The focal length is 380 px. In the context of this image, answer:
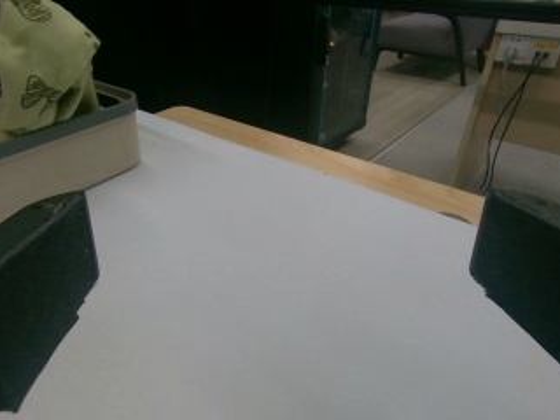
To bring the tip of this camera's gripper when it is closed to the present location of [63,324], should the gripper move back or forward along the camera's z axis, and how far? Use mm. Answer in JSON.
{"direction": "back", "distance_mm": 39}

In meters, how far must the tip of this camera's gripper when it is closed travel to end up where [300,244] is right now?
0.27

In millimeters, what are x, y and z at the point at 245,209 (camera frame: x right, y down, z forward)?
(-39, -1, 426)

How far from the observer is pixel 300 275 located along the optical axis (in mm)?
340

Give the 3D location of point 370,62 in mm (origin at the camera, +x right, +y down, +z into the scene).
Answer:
(483, -799, 2080)

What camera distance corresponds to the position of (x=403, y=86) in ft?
10.49

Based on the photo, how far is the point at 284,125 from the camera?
1627mm

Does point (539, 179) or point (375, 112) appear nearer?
point (539, 179)

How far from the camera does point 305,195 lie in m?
0.45

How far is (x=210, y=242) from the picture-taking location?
14.77 inches

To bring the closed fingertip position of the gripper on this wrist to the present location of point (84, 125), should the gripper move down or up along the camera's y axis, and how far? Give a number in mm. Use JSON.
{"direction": "up", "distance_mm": 100}

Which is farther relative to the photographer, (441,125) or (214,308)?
(441,125)

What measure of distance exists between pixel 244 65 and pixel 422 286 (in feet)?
4.07

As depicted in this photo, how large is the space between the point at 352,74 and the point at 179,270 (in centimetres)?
185.6

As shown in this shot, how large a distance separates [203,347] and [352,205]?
0.23 m

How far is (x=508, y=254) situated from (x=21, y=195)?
434 millimetres

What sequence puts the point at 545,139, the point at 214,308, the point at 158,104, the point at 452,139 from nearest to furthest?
the point at 214,308 → the point at 158,104 → the point at 545,139 → the point at 452,139

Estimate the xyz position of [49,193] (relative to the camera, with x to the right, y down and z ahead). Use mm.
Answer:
(-254, -18, 403)

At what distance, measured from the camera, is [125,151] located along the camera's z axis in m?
0.47

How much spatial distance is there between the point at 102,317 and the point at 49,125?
21.4 cm

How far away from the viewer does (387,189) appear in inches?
19.81

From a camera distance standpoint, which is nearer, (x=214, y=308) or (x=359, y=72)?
(x=214, y=308)

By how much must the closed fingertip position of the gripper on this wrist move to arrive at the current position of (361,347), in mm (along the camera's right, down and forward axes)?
(57, 93, 167)

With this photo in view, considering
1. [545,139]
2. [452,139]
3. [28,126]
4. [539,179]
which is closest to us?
[28,126]

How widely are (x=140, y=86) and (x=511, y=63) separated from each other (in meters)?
1.22

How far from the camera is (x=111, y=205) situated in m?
0.42

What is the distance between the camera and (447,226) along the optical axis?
15.98 inches
